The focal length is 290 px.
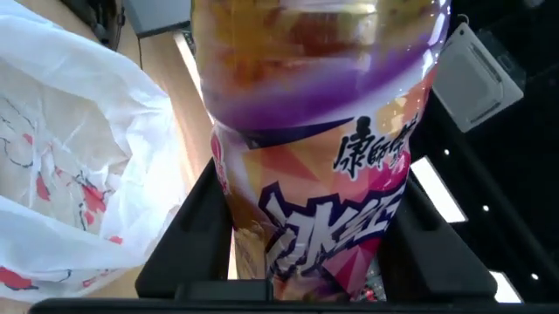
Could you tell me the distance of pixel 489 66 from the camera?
257.2 centimetres

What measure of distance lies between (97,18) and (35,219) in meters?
0.672

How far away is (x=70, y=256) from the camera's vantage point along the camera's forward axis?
0.218 metres

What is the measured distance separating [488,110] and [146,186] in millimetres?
3199

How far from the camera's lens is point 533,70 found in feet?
8.123

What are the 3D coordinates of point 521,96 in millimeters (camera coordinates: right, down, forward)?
(2124, -525, 2472)

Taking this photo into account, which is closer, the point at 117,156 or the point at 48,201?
the point at 48,201

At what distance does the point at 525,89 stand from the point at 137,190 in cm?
326.7

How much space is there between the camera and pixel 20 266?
0.187 metres

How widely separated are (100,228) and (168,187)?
106mm

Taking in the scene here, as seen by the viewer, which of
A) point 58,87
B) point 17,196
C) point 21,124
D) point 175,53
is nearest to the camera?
point 17,196

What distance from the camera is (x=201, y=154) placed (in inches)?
24.74

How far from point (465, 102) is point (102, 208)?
3.373m

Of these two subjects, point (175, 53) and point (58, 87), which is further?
point (175, 53)

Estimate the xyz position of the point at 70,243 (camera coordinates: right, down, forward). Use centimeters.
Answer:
(-15.7, 6.6, 21.8)

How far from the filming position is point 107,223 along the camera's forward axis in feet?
1.126

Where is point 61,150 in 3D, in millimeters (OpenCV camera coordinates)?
(-255, -7, 338)

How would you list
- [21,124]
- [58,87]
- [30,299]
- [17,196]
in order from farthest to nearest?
[58,87], [21,124], [17,196], [30,299]

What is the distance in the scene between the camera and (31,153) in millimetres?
289

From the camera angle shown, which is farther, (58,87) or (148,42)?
(148,42)

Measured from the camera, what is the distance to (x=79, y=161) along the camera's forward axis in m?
0.359

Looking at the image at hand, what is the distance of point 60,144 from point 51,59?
0.317 feet

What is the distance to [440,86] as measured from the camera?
3.090 meters
